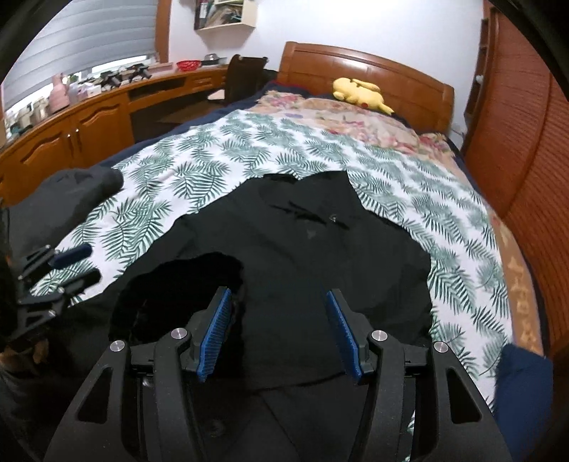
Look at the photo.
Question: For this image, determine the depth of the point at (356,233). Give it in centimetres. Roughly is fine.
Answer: I'd estimate 40 centimetres.

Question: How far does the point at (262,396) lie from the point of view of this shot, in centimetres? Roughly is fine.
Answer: Close to 19 centimetres.

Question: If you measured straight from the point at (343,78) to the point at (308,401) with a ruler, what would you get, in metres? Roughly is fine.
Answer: 1.73 metres

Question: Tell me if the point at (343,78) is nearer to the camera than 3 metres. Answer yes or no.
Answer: yes

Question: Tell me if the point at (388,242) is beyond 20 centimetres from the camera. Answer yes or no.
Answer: yes

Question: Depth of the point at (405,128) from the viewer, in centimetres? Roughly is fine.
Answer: Its depth is about 115 centimetres.

